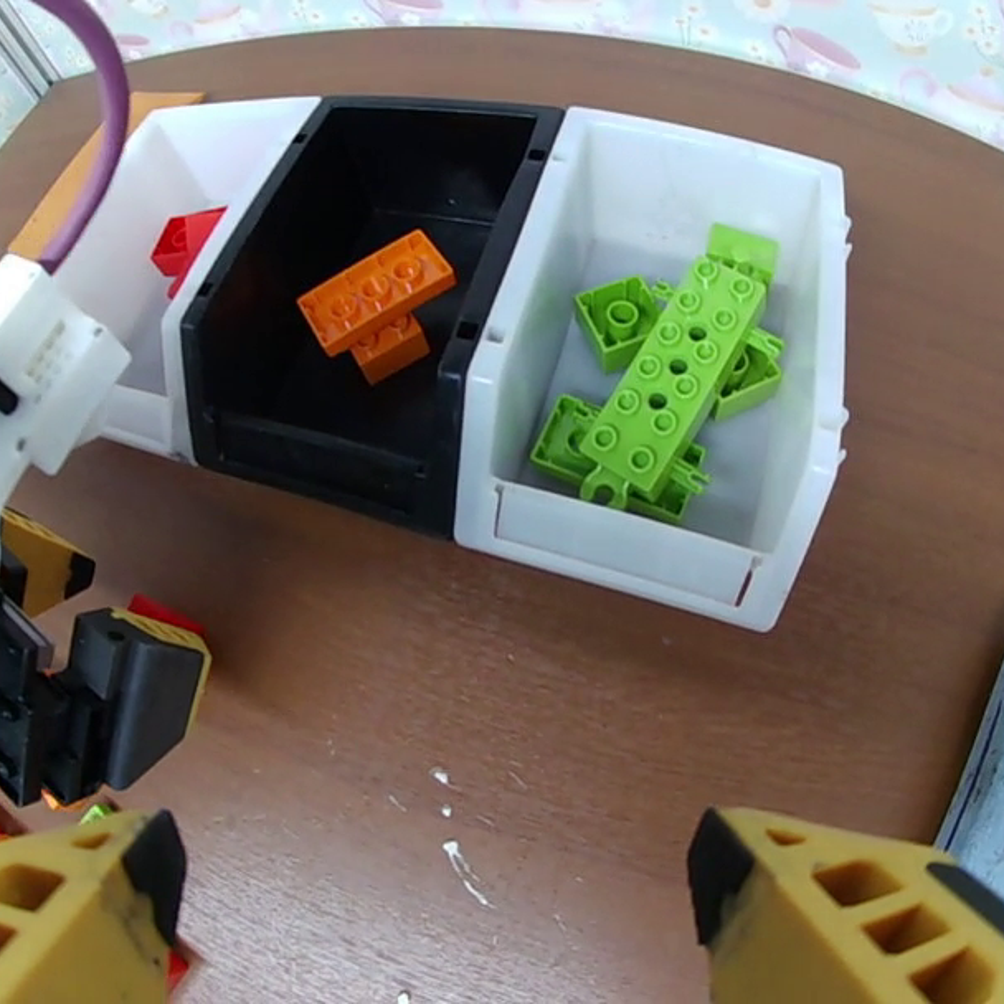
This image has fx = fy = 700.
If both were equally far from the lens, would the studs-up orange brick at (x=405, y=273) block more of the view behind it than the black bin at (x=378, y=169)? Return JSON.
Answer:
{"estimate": "no"}
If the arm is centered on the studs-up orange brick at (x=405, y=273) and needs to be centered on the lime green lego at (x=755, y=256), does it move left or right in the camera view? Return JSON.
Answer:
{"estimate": "right"}
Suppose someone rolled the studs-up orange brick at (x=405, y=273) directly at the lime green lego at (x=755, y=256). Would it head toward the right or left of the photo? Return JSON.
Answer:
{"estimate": "right"}
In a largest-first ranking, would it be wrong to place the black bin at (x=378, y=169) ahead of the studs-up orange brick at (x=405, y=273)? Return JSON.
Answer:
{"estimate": "no"}
